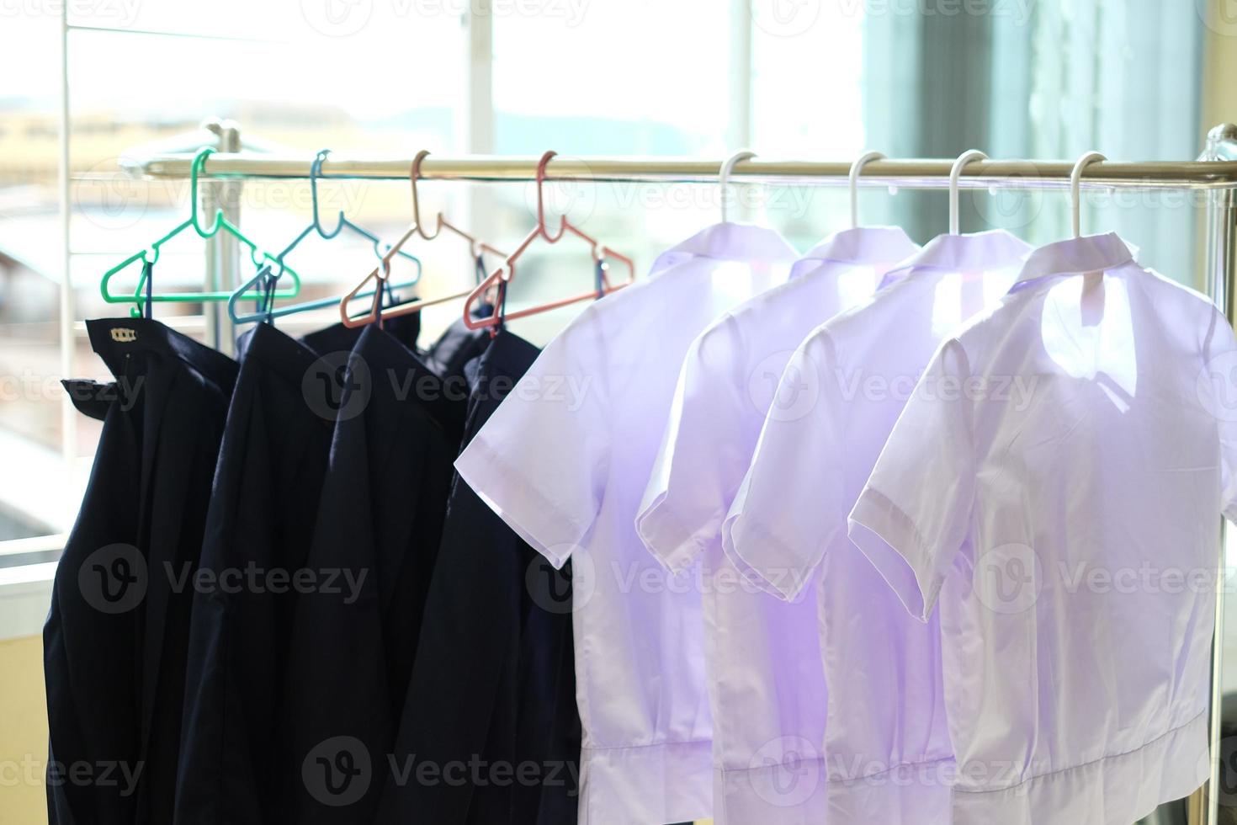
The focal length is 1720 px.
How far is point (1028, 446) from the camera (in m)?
1.48
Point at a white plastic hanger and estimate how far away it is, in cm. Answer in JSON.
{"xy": [1079, 187], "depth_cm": 149.5}
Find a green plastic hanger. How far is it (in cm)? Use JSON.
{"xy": [200, 232], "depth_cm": 173.1}
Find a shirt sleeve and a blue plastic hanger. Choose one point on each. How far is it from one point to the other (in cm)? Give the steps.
Shirt sleeve: at (921, 487), depth ≈ 142.4 cm
Blue plastic hanger: at (278, 268), depth ≈ 173.3 cm
Gap across the image ≈ 62.9 cm
Depth gap = 173.3 - 142.4 = 30.9 cm
Total distance = √(gap across the image² + depth gap²) = √(62.9² + 30.9²) = 70.1 cm
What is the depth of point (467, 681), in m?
1.54
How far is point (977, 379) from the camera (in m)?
1.46
